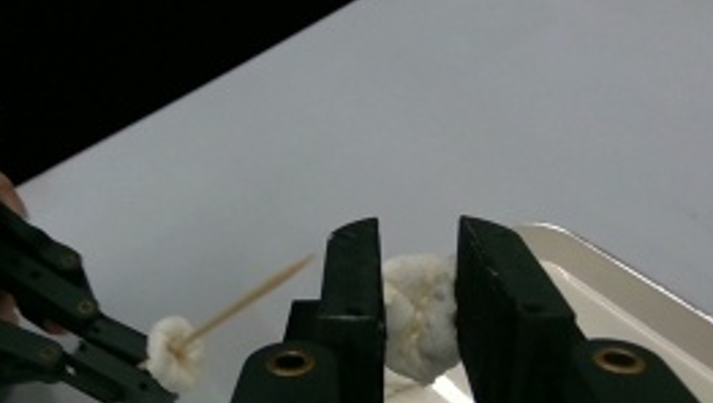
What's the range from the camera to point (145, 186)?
0.432 metres
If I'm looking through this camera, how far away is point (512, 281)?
0.082 metres
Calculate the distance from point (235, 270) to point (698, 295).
0.228 metres
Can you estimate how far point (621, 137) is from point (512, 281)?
0.263 metres
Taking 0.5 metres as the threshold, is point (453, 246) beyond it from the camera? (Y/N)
N
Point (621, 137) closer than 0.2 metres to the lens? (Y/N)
N
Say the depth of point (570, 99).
0.351 metres
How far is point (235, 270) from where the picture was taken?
0.332 metres
